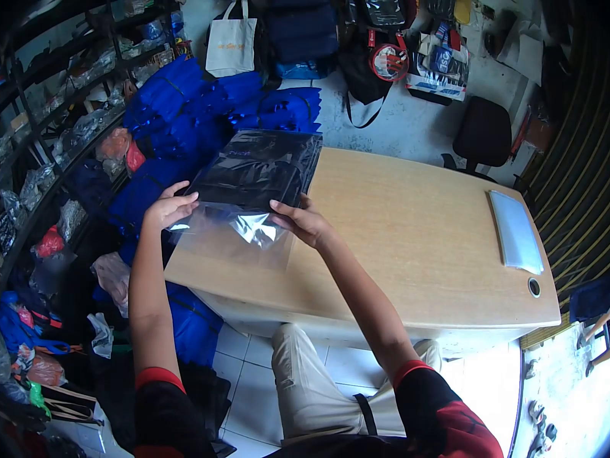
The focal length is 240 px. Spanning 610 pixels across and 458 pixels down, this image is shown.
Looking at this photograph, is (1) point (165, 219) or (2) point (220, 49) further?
(2) point (220, 49)

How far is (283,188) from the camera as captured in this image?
51.1 centimetres

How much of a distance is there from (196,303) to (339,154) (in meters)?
0.762

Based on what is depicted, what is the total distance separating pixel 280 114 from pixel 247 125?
0.564 ft

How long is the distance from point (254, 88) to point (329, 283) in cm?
117.5

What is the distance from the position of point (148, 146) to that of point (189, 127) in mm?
254

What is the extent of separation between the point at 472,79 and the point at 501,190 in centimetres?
81.9

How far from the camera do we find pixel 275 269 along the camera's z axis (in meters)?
0.512

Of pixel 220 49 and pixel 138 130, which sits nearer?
pixel 138 130

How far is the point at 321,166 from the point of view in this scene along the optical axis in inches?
28.41

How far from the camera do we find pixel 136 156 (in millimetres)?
981

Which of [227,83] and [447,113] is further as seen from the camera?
[447,113]

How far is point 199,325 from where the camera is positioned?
87.5 centimetres

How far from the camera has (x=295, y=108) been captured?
868mm

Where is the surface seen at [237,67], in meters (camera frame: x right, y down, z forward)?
(-0.398, -0.967, 1.120)

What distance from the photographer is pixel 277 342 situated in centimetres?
63.7

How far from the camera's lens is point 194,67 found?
92.3 centimetres

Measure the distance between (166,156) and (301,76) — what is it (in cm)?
89.4

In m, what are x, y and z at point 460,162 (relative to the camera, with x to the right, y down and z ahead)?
(1.198, -0.529, 1.481)

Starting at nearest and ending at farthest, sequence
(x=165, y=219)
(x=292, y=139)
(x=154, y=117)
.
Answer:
(x=165, y=219) < (x=292, y=139) < (x=154, y=117)

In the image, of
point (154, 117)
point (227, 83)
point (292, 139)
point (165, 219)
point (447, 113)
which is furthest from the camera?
point (447, 113)

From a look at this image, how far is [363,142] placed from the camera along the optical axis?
1622 millimetres

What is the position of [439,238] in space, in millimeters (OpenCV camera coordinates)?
(361, 22, 559)
